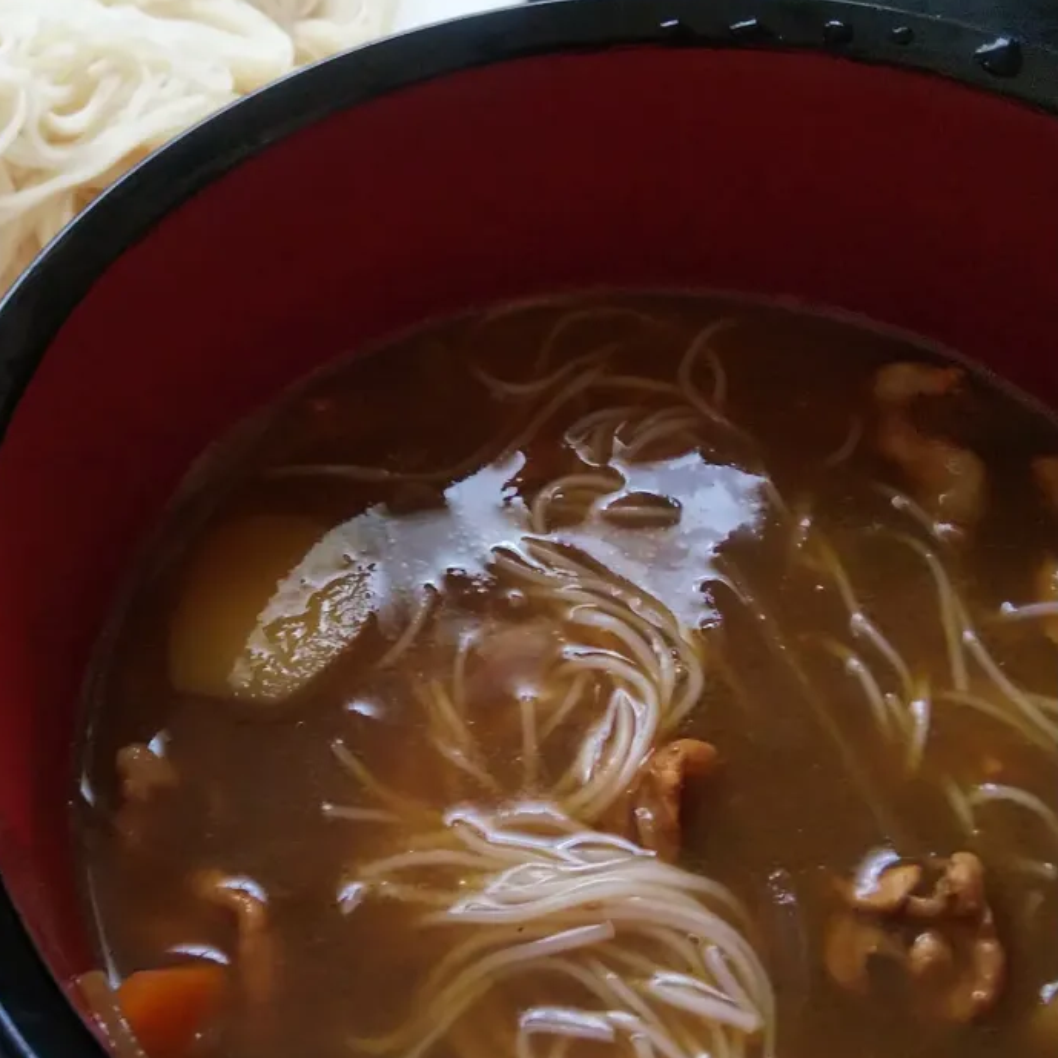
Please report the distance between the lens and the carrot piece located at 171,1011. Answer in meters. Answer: Estimated at 0.220 m.
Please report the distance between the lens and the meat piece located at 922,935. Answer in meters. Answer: Estimated at 0.223 m.
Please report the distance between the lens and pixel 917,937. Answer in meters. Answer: Estimated at 0.223 m.
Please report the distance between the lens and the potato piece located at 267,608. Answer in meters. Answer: Estimated at 0.254 m.
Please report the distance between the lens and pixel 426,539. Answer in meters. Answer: Estimated at 0.260 m.
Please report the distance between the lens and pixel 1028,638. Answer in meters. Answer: Estimated at 0.250 m.
